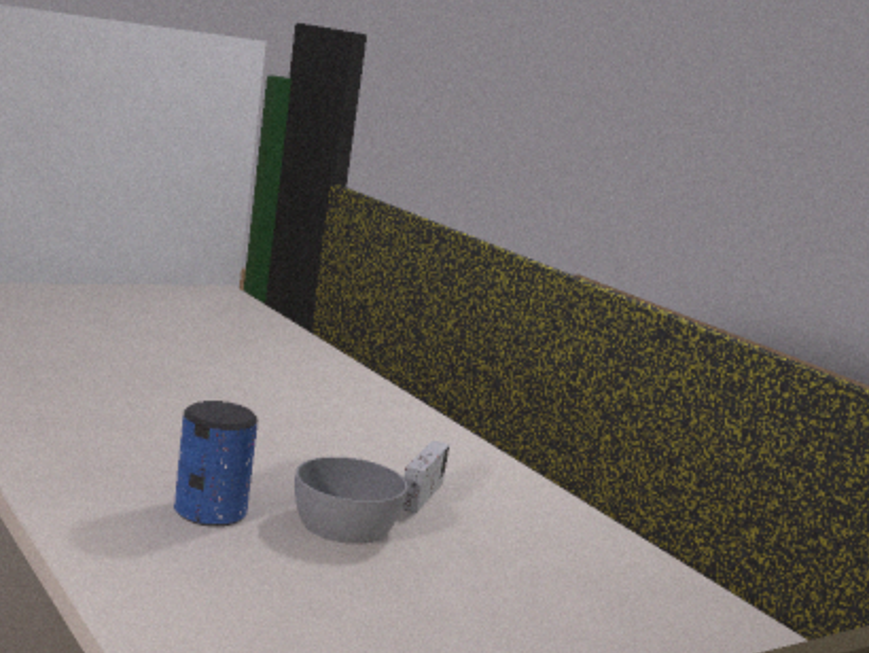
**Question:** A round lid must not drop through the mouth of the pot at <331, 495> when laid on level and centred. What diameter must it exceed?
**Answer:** 11.1 cm.

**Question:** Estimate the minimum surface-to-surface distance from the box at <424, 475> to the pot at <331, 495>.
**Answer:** 2.4 cm.

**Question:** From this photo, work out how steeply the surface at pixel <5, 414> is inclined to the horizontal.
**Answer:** 0 degrees.

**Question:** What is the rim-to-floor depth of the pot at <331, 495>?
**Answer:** 5.0 cm.

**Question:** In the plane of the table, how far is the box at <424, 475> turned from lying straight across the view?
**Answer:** 73 degrees.

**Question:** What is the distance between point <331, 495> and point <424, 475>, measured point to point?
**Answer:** 10.3 cm.

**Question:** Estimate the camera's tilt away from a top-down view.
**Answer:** 76 degrees.

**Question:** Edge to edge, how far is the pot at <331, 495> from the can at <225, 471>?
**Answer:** 4.4 cm.

